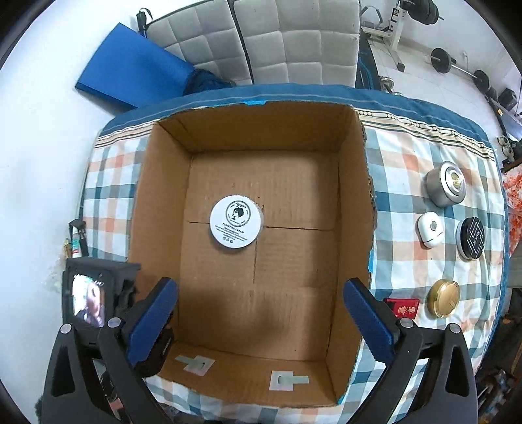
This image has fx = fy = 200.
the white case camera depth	232 millimetres
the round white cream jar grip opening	70 millimetres
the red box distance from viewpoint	228 millimetres
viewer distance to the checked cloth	245 millimetres
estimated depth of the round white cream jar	258 millimetres
